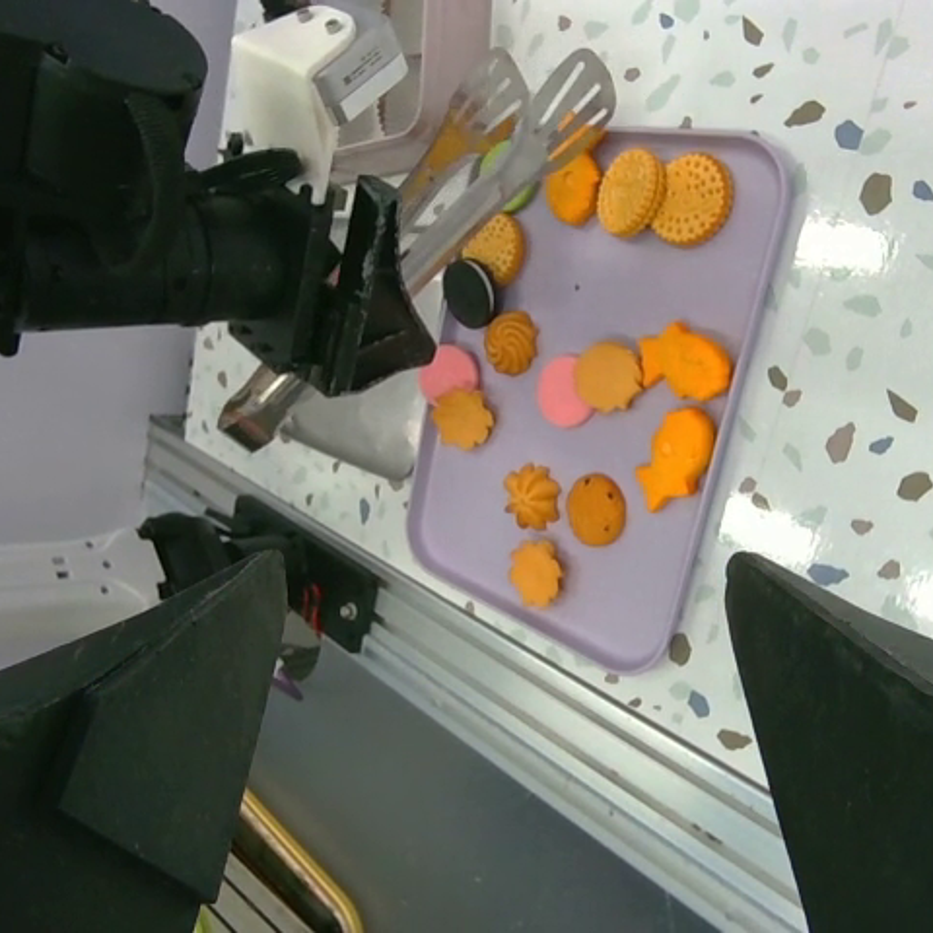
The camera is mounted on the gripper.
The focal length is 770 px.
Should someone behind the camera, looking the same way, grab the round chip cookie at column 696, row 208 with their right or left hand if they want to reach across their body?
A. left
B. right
A. left
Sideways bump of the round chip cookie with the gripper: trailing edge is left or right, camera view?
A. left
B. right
A. left
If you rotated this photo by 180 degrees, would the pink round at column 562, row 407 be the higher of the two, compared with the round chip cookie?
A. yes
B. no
A. yes
